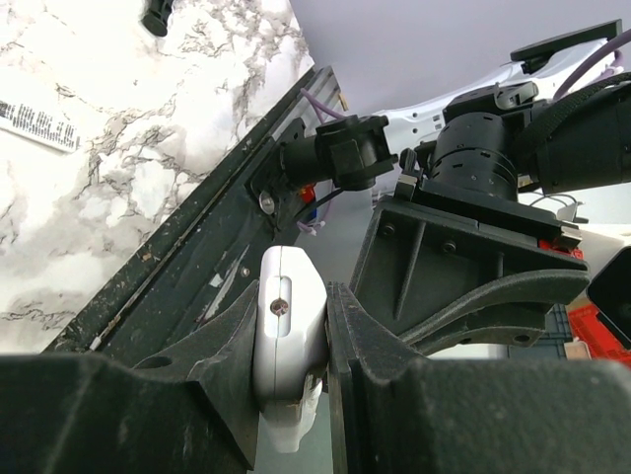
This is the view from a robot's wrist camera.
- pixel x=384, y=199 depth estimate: 186 mm.
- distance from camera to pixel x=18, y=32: 259 mm.
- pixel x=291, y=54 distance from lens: 618 mm.
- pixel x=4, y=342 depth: 227 mm.
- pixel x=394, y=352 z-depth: 77 mm.
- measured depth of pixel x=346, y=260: 690 mm.
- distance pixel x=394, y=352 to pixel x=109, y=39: 364 mm.
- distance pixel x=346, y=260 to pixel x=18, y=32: 529 mm.
